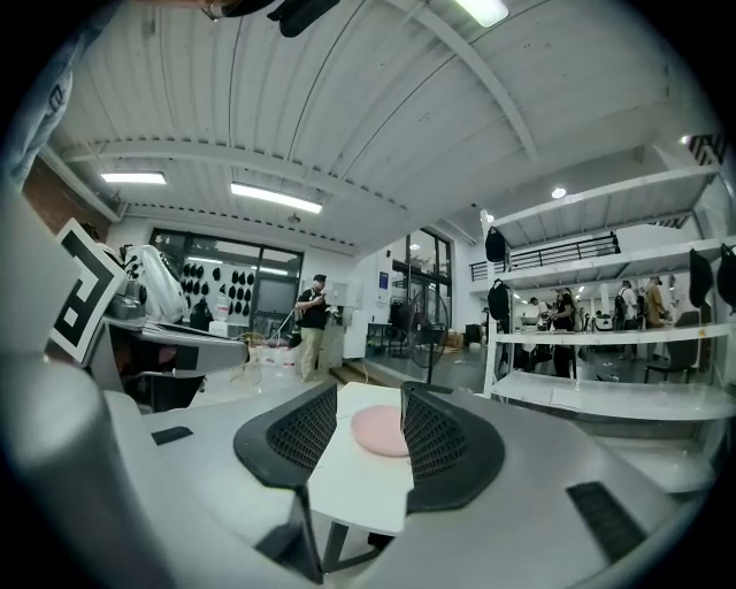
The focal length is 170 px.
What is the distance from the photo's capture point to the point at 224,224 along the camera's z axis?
276.7 centimetres

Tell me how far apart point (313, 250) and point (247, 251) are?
4.793 ft

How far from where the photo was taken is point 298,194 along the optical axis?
231.0 centimetres

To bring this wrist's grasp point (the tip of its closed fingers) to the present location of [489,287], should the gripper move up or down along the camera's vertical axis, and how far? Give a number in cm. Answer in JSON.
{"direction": "up", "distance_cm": 12.4}

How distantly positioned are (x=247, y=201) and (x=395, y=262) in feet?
13.435

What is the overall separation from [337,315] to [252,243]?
98.18 inches

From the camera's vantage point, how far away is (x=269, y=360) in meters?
2.811

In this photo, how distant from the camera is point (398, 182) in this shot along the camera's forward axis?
2.026 meters

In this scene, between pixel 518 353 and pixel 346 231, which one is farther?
pixel 346 231

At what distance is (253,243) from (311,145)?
2.712 metres

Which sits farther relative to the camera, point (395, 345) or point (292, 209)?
point (395, 345)

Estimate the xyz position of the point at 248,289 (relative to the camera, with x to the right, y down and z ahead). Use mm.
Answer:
(-2522, -161, 3209)

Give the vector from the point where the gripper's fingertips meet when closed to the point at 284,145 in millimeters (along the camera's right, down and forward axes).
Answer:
(-919, -1713, 1317)

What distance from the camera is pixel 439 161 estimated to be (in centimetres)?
159.4

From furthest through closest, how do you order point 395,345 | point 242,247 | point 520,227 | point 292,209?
point 395,345
point 242,247
point 292,209
point 520,227

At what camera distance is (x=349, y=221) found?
3.085 meters

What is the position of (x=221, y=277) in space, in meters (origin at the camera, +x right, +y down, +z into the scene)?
(-3.050, -0.396, 2.929)

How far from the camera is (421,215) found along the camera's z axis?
2.484 meters

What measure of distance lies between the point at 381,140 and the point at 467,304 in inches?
257.12

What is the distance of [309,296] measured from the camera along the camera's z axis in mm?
2495

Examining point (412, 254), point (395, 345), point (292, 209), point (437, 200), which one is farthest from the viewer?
point (412, 254)

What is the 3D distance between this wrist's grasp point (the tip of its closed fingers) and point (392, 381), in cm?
259.8

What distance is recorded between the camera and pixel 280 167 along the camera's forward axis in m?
1.606

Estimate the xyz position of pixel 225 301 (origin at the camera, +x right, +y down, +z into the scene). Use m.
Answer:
(-2.561, 0.089, 2.582)

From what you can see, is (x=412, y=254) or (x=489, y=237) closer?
(x=489, y=237)

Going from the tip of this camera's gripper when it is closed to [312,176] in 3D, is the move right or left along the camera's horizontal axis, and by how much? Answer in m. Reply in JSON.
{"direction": "left", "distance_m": 0.688}

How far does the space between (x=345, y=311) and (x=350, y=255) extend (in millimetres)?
1493
